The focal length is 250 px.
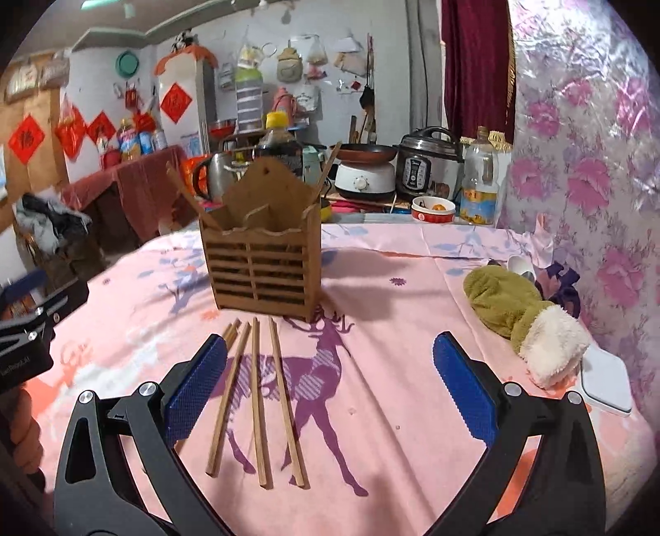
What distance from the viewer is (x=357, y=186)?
2.783 ft

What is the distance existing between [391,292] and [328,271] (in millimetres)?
113

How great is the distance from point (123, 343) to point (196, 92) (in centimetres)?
247.1

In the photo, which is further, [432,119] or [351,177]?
[432,119]

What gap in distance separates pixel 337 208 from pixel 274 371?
0.720 metres

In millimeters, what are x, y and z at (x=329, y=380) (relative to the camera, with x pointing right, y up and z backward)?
(-1, -112, -225)

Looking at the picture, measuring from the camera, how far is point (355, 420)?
183 millimetres

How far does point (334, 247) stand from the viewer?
19.78 inches

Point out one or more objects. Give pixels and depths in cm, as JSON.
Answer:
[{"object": "pink deer-print cloth", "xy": [371, 371], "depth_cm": 23.3}, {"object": "slatted wooden chopstick holder", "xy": [264, 264], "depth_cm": 29.5}, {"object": "olive plush mitten", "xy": [520, 318], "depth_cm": 22.6}]

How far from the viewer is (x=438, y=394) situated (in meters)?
0.199

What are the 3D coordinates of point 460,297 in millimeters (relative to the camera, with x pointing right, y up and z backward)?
(191, -49, -337)

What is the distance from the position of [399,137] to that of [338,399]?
2262mm

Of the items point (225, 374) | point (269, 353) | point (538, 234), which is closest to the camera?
point (225, 374)

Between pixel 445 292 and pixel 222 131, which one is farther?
pixel 222 131

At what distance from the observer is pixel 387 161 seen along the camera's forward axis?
836mm

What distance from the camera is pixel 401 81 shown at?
1710mm

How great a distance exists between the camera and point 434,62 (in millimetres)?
1565

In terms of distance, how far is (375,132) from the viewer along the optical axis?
203.5 cm
